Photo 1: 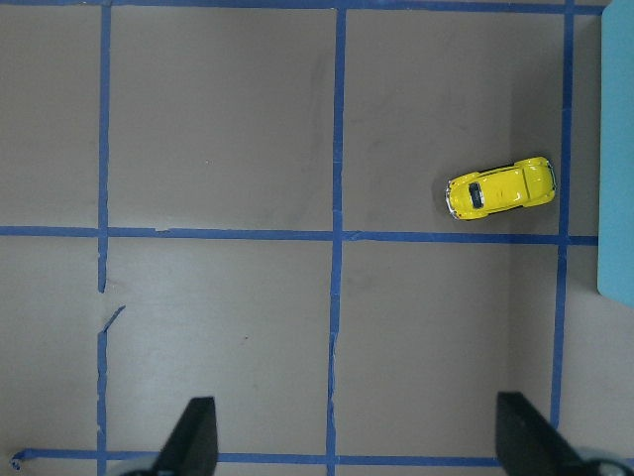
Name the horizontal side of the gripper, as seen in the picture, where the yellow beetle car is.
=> right
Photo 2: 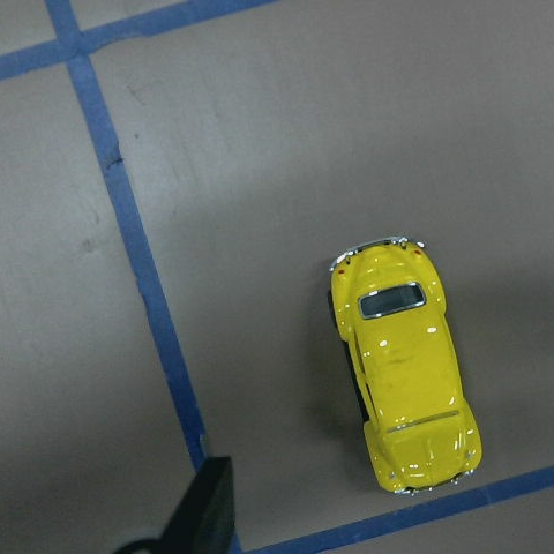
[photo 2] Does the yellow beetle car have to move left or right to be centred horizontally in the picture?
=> left
